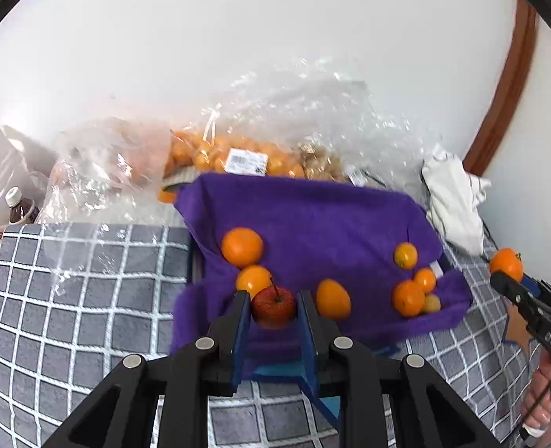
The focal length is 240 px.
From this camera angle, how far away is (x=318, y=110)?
37.4 centimetres

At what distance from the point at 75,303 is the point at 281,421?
21.9 centimetres

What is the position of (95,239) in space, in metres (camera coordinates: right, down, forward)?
(-0.200, 0.014, 0.211)

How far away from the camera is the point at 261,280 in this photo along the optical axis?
0.203 metres

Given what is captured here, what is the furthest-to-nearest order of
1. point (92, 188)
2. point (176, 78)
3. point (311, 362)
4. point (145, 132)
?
point (176, 78) > point (145, 132) > point (92, 188) > point (311, 362)

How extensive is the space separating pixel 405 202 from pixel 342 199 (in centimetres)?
11.7

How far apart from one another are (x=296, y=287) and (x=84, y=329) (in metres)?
0.214

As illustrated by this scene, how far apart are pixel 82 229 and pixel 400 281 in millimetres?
387

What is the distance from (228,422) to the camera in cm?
13.5

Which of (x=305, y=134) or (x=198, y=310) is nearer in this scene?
(x=198, y=310)

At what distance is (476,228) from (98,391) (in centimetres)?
48.2

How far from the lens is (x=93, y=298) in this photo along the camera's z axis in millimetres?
174

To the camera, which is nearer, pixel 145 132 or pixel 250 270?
pixel 250 270

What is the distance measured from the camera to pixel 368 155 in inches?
15.72

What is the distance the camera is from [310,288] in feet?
0.776

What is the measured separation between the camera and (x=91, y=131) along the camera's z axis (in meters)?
0.224

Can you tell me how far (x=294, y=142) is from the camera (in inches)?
15.11

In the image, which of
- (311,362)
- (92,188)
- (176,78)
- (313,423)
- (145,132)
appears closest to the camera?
(311,362)

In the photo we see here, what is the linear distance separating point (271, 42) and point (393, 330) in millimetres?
423

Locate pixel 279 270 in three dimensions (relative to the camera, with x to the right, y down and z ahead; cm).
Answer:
(0.5, 4.8, 24.4)

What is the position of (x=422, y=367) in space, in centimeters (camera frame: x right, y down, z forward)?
(4.9, 4.7, 5.8)

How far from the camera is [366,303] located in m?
0.237
